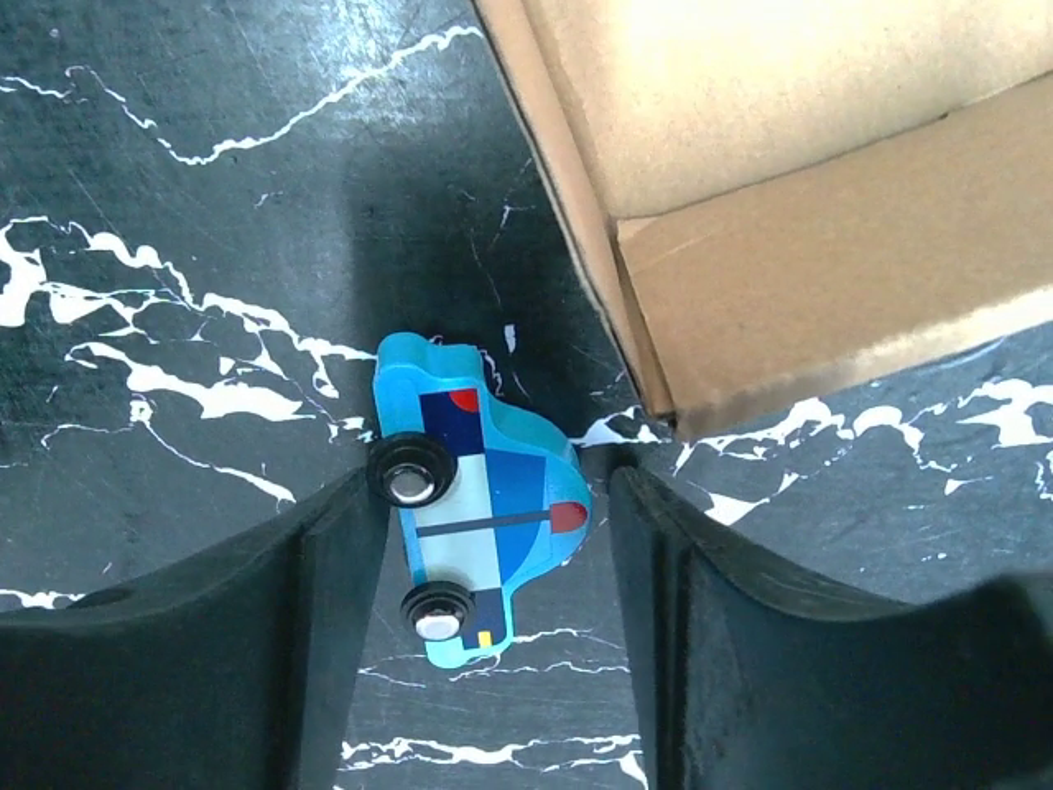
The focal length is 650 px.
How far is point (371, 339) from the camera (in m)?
0.136
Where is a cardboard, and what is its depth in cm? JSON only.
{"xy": [802, 188], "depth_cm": 10.5}
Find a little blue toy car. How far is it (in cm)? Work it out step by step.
Location: (481, 476)
Opposite edges: (396, 508), (577, 462)
Size in pixels = sqrt((577 - 396)^2 + (508 - 462)^2) = 187 px
Actual size: about 3.8 cm
Distance = focal length * actual size / size in pixels = 650 * 3.8 / 187 = 13.2 cm
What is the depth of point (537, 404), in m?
0.142
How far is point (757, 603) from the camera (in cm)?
6.3
